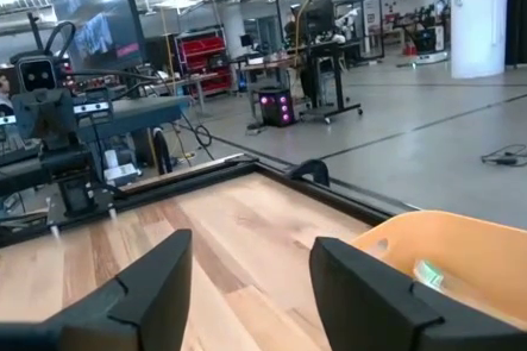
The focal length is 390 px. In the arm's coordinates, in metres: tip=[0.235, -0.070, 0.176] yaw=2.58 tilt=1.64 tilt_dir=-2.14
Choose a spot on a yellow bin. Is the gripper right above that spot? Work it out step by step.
Yellow bin: pixel (489, 261)
Spot straight below the gripper: below the image
Gap right in the image ≈ 0.196 m
Gap up in the image ≈ 0.192 m
Image right, in the arm's axes = (cos(yaw), sin(yaw)) = (cos(2.58), sin(2.58)) = (-0.846, 0.533)
Image up, in the arm's axes = (-sin(yaw), cos(yaw)) = (-0.533, -0.846)
Move = gap right × image right + gap up × image up = 0.196 × (-0.846, 0.533) + 0.192 × (-0.533, -0.846) = (-0.268, -0.058) m
Goal = tip + move = (0.235, -0.070) + (-0.268, -0.058) = (-0.033, -0.128) m
Length of the move = √((-0.268)² + (-0.058)²) = 0.274 m
Lined up (within 0.02 m)? 0.274 ≥ 0.02, so no
